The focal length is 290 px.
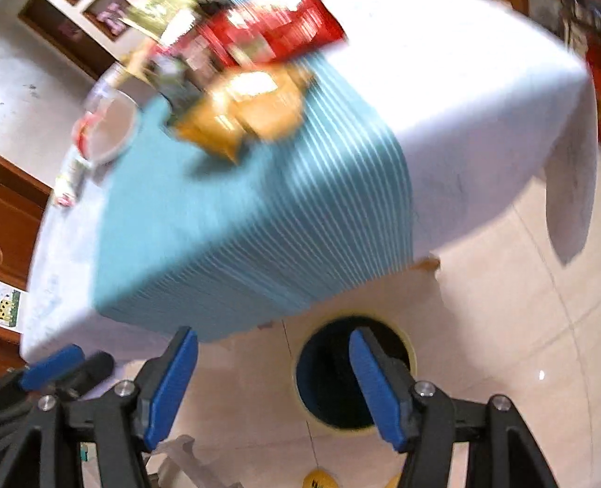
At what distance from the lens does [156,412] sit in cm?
6.2

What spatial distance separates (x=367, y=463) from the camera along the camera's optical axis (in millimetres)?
567

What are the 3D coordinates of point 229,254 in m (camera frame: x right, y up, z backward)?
(-0.040, -0.006, -0.157)

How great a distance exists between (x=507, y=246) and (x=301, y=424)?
29.64 inches

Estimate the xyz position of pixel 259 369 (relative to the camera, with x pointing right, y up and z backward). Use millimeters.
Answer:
(-119, -377, -798)

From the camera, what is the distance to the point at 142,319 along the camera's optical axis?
196 mm

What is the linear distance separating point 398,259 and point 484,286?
57.9 centimetres

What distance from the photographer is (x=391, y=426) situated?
0.066m

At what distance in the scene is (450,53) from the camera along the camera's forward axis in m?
0.137

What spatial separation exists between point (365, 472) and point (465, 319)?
47.5 cm

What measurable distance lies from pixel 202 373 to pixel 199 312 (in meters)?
0.796

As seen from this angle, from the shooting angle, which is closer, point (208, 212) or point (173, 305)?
point (208, 212)

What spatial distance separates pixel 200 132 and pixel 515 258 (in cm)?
80.8

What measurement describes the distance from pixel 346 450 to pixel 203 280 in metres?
0.704

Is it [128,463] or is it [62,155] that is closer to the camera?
[128,463]

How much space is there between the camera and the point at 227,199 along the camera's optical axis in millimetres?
154

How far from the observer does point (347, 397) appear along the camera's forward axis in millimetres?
587

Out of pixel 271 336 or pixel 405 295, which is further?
pixel 271 336

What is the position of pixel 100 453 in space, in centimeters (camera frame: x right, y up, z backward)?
(-4.5, -4.9, -4.0)

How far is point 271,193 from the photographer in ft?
0.471

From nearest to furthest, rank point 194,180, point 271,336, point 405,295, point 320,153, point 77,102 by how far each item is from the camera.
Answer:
point 320,153
point 194,180
point 405,295
point 271,336
point 77,102

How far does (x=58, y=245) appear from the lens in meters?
0.258

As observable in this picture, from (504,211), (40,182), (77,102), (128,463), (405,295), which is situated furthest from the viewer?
(77,102)
